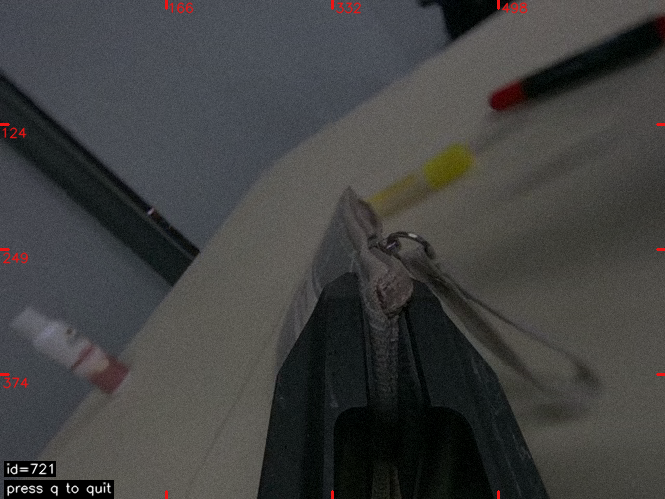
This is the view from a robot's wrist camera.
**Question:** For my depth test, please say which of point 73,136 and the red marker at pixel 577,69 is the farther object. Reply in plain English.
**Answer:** Of point 73,136 and the red marker at pixel 577,69, the one with the larger depth is point 73,136.

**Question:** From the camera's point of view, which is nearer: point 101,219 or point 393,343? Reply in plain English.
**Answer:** From the camera's viewpoint, the closer of point 101,219 and point 393,343 is point 393,343.

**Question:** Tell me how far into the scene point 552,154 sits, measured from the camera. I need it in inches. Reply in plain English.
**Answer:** The z-distance from the camera to point 552,154 is 10.0 inches.

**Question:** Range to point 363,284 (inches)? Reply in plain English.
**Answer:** In camera coordinates, point 363,284 has a depth of 3.1 inches.

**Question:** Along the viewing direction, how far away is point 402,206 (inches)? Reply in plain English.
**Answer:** The range from the camera to point 402,206 is 13.3 inches.

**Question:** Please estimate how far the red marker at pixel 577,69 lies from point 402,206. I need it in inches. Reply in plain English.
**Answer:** The real-world distance between the red marker at pixel 577,69 and point 402,206 is approximately 6.2 inches.

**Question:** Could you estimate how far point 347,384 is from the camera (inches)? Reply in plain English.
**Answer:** The range from the camera to point 347,384 is 2.4 inches.

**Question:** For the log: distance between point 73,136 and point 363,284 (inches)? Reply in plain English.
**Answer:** The vector from point 73,136 to point 363,284 has a length of 36.1 inches.

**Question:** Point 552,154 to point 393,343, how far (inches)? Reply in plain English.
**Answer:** Between point 552,154 and point 393,343, the distance is 9.3 inches.

